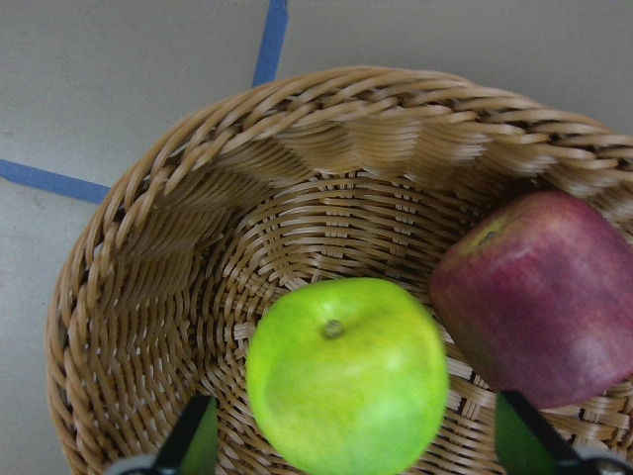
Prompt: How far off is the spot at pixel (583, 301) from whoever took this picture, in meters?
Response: 0.153 meters

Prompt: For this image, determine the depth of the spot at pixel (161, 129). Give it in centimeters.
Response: 22.7 centimeters

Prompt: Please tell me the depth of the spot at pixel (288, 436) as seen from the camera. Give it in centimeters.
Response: 16.2 centimeters

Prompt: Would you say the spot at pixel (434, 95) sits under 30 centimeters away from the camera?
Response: Yes

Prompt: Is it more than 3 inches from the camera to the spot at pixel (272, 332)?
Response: Yes

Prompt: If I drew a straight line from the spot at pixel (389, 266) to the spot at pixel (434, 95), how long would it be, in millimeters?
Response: 92 millimeters

